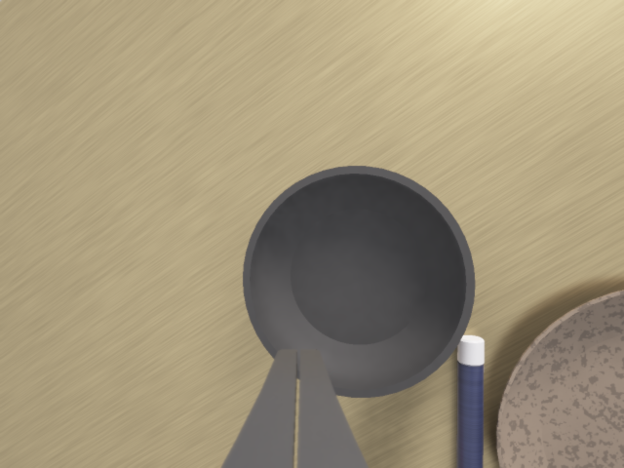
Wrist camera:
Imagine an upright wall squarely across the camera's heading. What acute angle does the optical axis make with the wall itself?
12 deg

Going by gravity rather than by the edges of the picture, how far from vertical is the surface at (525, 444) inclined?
69 deg

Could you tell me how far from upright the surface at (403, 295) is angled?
90 deg

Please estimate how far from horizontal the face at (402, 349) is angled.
37 deg

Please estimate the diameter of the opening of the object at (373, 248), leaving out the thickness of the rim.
0.117 meters

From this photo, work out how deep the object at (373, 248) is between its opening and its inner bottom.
0.024 meters

